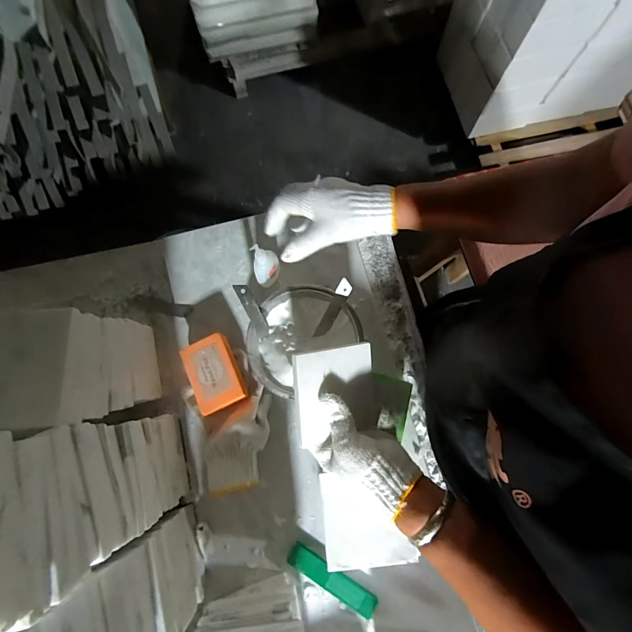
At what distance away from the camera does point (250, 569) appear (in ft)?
1.359

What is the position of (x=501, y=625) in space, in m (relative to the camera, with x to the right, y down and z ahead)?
(0.147, 0.246, 0.266)

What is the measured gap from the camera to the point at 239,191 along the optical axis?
1431 mm

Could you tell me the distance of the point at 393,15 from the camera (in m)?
1.391

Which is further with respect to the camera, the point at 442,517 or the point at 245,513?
the point at 245,513

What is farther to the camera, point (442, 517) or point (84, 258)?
point (84, 258)

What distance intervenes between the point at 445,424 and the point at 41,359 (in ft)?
1.264

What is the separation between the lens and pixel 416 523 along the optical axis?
1.021ft

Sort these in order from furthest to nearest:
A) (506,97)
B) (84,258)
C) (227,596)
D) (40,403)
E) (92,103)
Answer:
1. (506,97)
2. (92,103)
3. (84,258)
4. (227,596)
5. (40,403)

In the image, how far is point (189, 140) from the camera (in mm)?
1475

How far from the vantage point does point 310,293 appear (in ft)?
1.508

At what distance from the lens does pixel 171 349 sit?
47.9cm

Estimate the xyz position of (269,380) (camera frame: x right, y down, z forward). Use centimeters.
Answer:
(-5.9, 8.2, 43.2)

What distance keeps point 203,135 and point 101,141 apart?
0.461m

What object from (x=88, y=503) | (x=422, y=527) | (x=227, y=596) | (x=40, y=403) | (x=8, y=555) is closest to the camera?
(x=8, y=555)

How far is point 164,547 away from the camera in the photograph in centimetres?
34.1

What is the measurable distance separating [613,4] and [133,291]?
1399 mm

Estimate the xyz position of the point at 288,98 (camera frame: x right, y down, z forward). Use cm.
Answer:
(-12.4, -99.8, 153.8)

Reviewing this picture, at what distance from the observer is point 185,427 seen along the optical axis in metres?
0.452

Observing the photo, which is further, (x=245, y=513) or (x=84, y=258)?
(x=84, y=258)

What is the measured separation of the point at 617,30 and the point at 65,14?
5.342ft

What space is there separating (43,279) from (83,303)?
75mm

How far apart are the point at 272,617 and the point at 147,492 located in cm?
18.5
